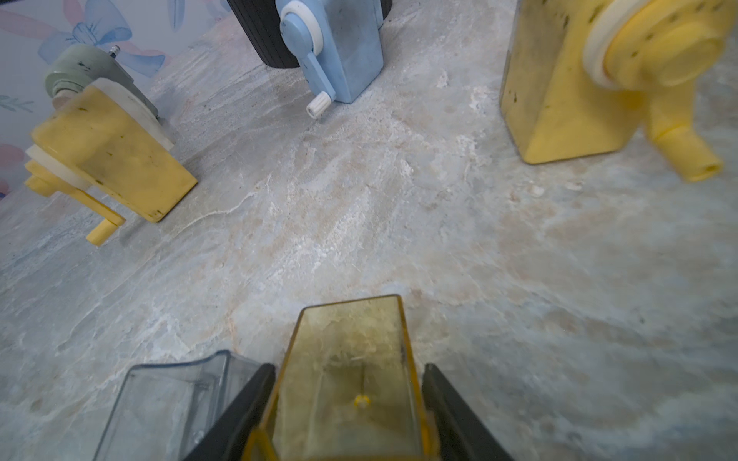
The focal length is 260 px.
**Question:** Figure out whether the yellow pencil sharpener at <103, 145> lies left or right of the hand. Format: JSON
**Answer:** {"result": "left"}

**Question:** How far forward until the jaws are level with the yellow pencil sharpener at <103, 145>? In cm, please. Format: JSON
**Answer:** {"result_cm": 11.9}

